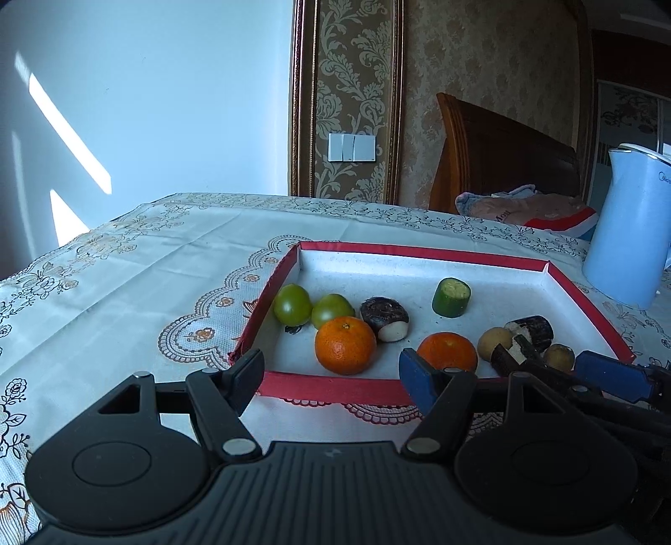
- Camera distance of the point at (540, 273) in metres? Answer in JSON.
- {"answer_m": 0.332}
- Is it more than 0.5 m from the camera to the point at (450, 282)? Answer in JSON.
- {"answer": false}
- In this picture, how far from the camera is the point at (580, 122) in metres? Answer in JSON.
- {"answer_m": 1.808}
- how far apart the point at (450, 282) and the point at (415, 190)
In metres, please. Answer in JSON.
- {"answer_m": 1.028}
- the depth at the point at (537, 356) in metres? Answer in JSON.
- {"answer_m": 0.180}
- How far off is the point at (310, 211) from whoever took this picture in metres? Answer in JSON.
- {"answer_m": 0.572}
